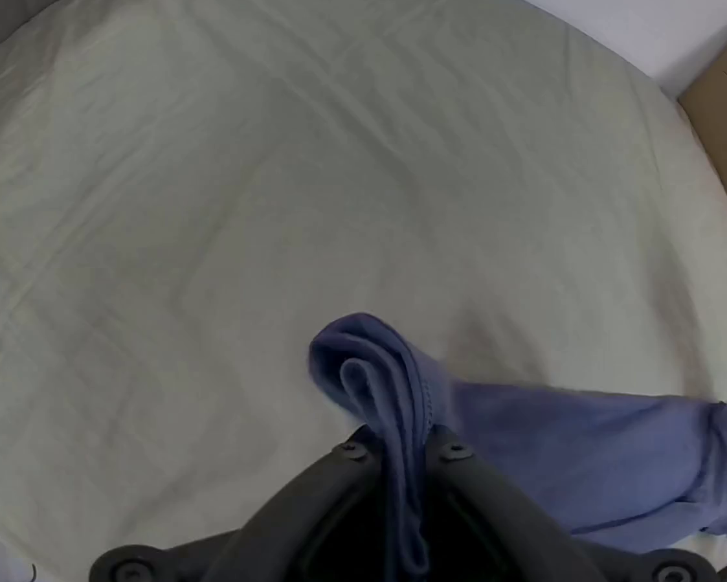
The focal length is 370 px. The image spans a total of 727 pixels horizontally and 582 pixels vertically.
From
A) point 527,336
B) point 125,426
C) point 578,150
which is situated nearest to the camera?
point 125,426

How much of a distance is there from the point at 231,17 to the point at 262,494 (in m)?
0.506

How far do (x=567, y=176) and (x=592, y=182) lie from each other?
4.6 cm

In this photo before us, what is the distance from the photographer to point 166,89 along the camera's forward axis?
11.58 inches

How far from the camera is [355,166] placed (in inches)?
11.82

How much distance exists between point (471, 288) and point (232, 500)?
223 millimetres

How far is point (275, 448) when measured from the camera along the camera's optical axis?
203 mm

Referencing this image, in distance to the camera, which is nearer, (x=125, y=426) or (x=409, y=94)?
(x=125, y=426)

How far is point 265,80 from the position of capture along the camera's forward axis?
323 millimetres

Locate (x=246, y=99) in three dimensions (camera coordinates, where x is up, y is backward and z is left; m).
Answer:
(0.179, -0.307, 0.116)

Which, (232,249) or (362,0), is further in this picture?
(362,0)

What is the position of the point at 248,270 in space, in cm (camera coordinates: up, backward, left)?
(1.3, -24.4, 7.9)

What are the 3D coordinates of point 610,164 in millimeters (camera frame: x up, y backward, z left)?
(175, -412, -342)

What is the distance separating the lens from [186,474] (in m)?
0.185

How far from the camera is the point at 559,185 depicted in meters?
0.358

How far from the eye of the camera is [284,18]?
0.382 m

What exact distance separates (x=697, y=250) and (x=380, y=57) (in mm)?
539

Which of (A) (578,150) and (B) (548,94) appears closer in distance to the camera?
(A) (578,150)

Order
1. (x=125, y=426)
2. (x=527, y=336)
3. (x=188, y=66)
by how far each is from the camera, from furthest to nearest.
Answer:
(x=188, y=66)
(x=527, y=336)
(x=125, y=426)

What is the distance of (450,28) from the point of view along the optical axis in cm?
46.7

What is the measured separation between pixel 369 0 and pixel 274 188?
417 mm

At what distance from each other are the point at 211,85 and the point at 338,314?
261 mm

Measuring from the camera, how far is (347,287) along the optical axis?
0.255 meters
